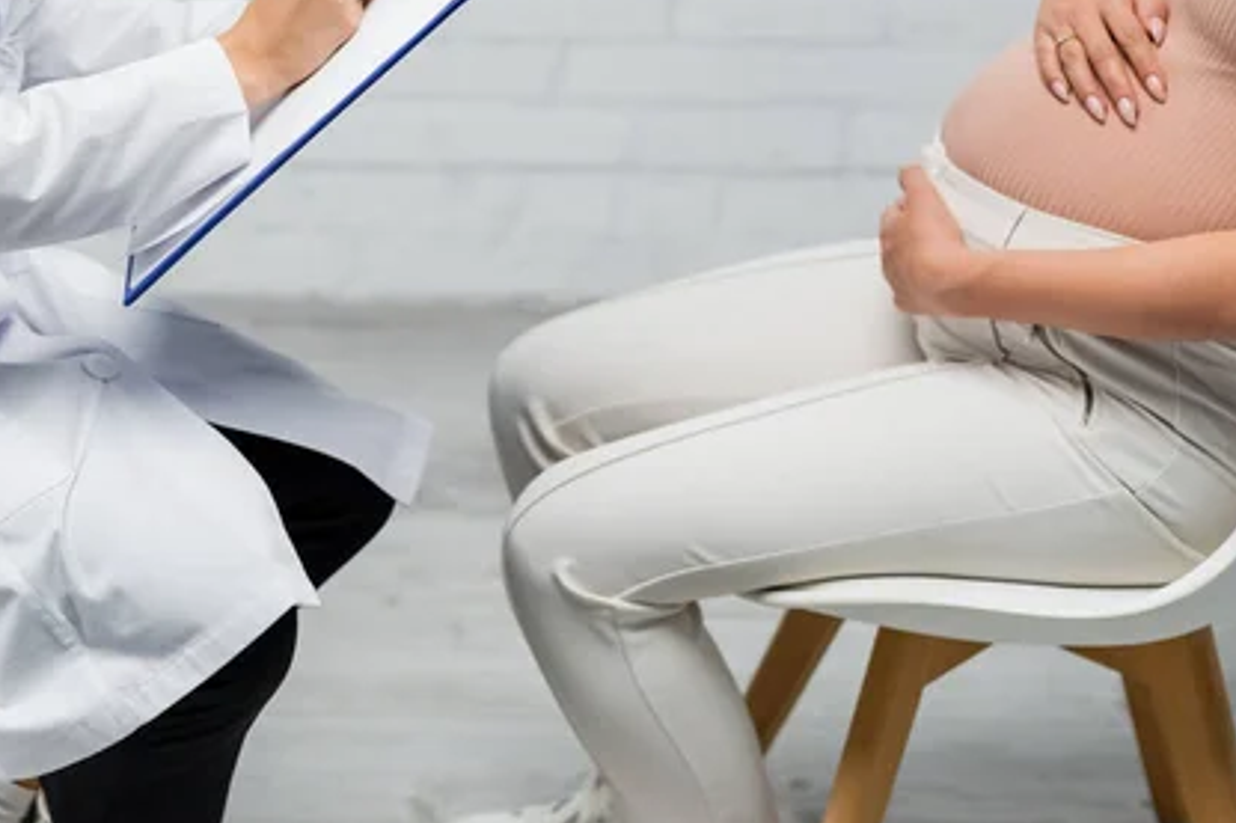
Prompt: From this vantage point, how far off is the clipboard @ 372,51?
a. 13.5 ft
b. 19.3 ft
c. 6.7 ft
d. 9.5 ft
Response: c

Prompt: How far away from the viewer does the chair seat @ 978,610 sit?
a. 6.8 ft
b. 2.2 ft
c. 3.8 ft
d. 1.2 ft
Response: a

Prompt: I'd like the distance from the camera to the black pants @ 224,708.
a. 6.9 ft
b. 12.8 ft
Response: a

